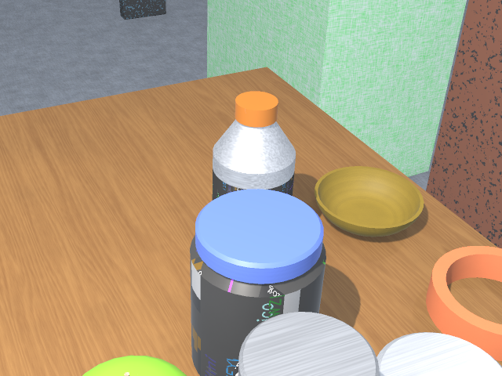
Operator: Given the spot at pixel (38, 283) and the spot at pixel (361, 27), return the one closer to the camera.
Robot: The spot at pixel (38, 283)
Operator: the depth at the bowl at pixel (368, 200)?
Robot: 599 mm
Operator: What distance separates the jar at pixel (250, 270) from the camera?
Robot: 357 mm
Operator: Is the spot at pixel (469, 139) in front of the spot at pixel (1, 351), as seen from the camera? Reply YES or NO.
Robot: NO
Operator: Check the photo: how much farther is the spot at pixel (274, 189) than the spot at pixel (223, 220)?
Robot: 88 mm
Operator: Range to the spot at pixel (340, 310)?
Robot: 488 mm
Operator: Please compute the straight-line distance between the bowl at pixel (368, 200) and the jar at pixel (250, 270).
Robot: 266 mm
